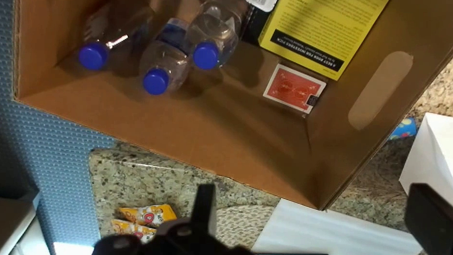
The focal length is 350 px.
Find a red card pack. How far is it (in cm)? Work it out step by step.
Position in the image: (295, 88)
Endpoints: (269, 79), (316, 99)
Apparent size = sqrt((316 - 269)^2 + (99 - 79)^2) = 51 px
True size: about 9.0 cm
Depth = focal length * true size / apparent size = 350 * 9.0 / 51 = 61.8 cm
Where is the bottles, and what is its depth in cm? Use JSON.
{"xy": [165, 63], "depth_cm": 46.6}
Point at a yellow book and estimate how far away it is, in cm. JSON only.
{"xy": [327, 27], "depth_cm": 52.3}
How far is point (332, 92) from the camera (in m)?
0.570
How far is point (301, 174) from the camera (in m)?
0.504
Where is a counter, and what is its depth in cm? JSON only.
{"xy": [168, 175], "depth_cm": 62.3}
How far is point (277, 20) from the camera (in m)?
0.522
